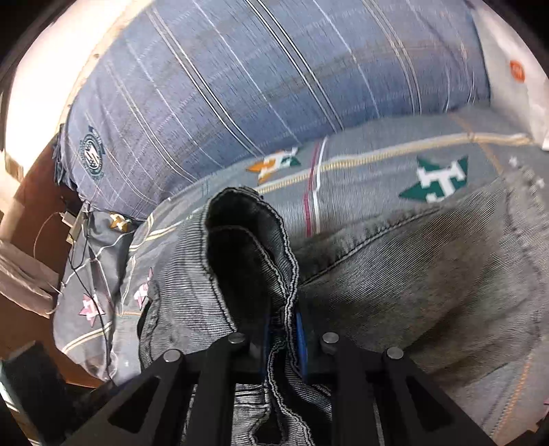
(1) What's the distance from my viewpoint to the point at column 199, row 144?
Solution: 357 mm.
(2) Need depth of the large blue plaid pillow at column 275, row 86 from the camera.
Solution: 268 mm.
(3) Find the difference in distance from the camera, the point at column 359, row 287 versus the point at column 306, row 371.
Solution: 83 mm.
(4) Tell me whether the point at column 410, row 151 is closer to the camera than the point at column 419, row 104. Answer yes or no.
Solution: Yes.
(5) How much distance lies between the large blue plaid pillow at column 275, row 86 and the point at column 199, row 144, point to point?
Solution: 181 mm.
